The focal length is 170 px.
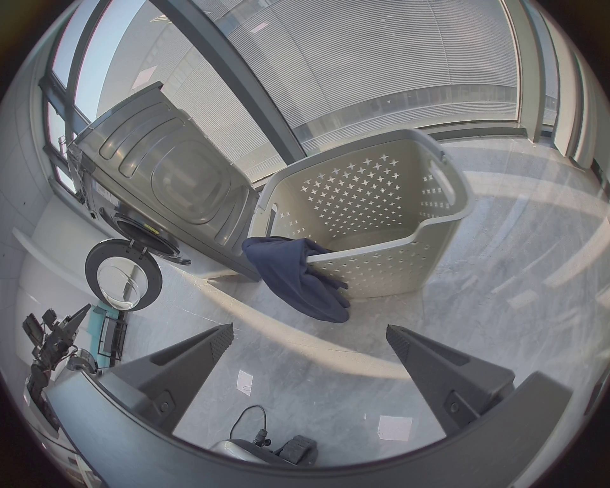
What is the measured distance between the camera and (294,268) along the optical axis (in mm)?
248

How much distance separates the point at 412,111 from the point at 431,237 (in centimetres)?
91.5

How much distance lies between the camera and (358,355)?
1.335 ft

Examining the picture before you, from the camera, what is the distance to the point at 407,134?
269 mm

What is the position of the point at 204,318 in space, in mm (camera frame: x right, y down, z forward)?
(-575, 426, 797)

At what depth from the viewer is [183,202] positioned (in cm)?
43.7

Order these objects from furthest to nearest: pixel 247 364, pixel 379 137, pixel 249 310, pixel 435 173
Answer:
pixel 249 310 → pixel 247 364 → pixel 379 137 → pixel 435 173

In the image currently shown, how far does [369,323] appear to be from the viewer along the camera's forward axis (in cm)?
44.1

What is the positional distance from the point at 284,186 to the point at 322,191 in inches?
4.26

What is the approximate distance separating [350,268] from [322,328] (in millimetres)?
325

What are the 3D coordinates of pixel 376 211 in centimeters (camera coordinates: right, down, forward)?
(22.0, -10.0, 48.3)

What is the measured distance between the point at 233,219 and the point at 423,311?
71.8 cm

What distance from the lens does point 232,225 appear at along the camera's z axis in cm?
60.8

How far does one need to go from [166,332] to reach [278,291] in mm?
1340

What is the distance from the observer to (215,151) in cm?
54.9

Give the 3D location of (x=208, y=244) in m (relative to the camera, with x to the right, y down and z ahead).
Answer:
(-0.329, 0.004, 0.510)

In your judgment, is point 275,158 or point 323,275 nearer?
point 323,275

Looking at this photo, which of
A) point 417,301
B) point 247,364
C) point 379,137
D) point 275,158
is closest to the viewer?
point 379,137

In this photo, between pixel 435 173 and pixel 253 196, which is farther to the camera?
pixel 253 196

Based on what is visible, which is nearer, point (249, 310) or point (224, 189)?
point (224, 189)

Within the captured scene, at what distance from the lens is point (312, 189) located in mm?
447

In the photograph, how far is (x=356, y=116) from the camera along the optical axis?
0.729 metres

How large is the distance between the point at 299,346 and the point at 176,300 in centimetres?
114.4
